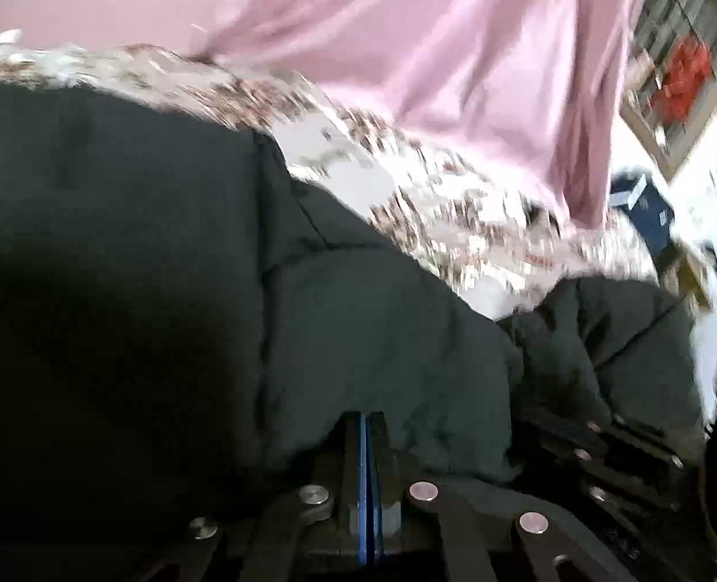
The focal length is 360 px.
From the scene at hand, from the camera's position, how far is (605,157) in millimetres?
730

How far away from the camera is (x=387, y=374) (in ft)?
0.409

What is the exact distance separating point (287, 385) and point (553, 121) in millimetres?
970

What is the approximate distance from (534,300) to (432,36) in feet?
2.360

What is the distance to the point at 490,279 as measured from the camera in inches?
12.06

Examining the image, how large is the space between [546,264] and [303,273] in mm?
314

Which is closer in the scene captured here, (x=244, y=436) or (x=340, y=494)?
(x=340, y=494)

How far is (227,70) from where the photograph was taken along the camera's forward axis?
472mm

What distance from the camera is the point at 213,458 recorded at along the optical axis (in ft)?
0.309

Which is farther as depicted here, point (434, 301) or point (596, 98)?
point (596, 98)

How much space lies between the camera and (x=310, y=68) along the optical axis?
657 mm

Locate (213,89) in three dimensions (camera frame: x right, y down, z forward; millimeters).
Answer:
(-191, -278, 398)

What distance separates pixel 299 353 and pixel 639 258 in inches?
43.63

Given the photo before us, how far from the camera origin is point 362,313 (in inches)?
5.00

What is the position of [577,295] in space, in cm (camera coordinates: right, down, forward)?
(18.0, -0.1, 25.5)

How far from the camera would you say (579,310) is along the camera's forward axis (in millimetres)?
246

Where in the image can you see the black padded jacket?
(133, 277)

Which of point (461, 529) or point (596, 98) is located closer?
point (461, 529)
